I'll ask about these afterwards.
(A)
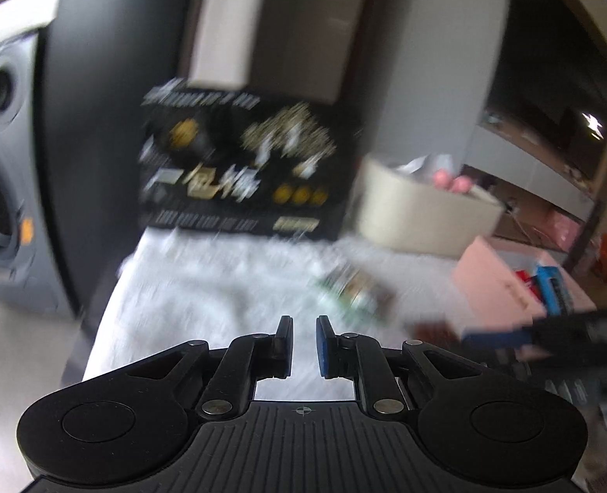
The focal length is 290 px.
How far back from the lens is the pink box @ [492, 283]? 0.273 metres
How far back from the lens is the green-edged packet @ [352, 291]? 0.251 metres
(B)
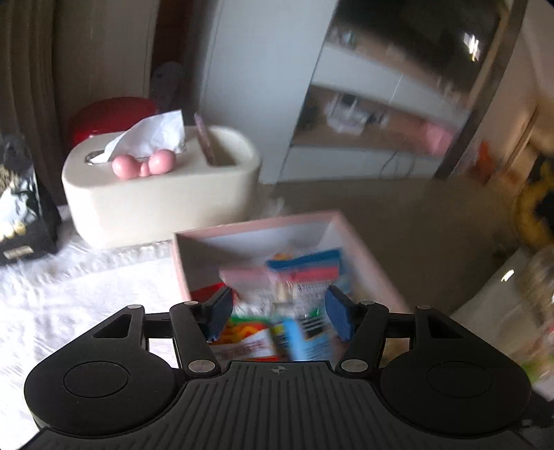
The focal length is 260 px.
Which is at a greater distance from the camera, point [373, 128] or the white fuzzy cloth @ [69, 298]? point [373, 128]
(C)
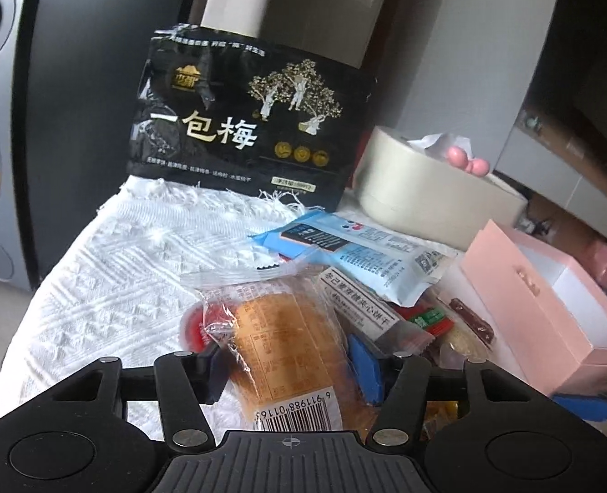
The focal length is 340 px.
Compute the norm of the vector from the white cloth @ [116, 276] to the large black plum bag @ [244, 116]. 0.202 metres
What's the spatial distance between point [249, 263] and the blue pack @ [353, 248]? 0.076 metres
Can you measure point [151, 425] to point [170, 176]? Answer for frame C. 0.256 metres
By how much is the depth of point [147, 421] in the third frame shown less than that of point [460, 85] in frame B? 1.323 metres
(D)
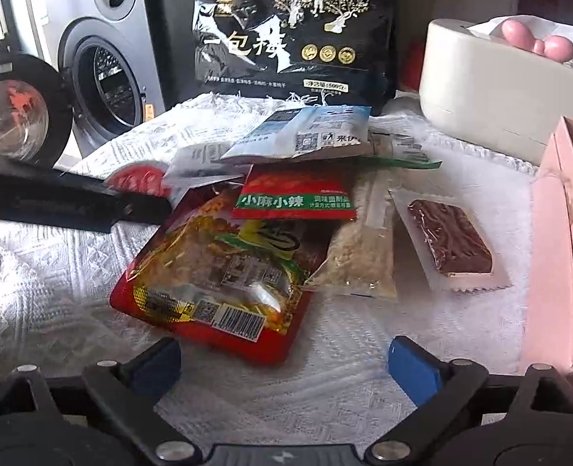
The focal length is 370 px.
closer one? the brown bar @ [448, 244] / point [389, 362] point [389, 362]
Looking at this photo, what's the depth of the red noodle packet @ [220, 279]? 0.169 metres
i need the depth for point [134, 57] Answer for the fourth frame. 0.792 metres
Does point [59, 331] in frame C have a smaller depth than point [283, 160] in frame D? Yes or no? yes
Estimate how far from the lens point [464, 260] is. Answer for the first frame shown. 0.324 metres
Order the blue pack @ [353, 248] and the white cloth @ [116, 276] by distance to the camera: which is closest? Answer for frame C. the white cloth
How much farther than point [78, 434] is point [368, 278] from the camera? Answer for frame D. 0.111 metres
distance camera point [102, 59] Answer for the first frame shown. 0.368 metres
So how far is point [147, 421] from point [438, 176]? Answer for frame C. 0.348 metres
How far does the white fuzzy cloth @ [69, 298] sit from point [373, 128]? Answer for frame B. 1.907 metres
